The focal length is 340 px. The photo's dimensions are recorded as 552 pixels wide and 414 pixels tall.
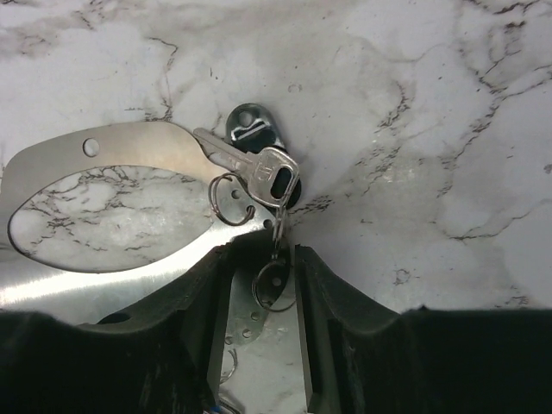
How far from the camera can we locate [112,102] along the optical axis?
0.515ft

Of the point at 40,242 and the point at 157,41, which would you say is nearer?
the point at 157,41

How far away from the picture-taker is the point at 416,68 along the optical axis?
5.41 inches

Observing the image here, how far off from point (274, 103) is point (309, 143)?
23 mm

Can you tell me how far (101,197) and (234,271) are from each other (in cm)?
7.6

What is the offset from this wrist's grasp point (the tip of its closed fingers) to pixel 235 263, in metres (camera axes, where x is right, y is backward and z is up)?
(-0.014, -0.007, -0.005)

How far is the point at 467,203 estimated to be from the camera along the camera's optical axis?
0.466 feet

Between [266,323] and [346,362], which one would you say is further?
[266,323]

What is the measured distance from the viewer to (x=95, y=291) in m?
0.172

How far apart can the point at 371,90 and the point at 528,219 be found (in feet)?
0.279

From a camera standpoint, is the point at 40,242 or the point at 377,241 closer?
the point at 377,241

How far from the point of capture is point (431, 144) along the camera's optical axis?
0.141 m

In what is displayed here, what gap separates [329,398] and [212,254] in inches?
2.89

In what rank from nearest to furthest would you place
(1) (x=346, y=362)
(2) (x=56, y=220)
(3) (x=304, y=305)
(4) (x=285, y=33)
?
(1) (x=346, y=362), (3) (x=304, y=305), (4) (x=285, y=33), (2) (x=56, y=220)

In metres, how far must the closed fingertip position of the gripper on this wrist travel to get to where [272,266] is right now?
0.007

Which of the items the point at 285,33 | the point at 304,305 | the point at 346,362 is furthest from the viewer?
the point at 285,33

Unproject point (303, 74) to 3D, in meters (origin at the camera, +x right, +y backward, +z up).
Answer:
(0.010, -0.144, 0.058)

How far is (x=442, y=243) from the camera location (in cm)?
14.6

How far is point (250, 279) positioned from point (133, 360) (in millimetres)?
108

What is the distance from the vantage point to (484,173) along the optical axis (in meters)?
0.140

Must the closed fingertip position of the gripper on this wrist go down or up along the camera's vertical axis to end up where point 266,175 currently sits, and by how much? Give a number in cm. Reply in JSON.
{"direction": "up", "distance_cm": 3.4}

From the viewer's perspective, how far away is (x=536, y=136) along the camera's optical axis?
135mm

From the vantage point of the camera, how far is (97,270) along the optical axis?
0.559ft

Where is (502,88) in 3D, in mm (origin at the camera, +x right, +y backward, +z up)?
(90, -134, 49)

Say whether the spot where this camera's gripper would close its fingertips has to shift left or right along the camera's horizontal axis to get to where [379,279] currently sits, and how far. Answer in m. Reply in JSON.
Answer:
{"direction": "right", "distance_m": 0.051}

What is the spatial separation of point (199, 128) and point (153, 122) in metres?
0.022

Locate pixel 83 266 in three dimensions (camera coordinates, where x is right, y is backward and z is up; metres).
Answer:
(-0.100, -0.171, -0.029)
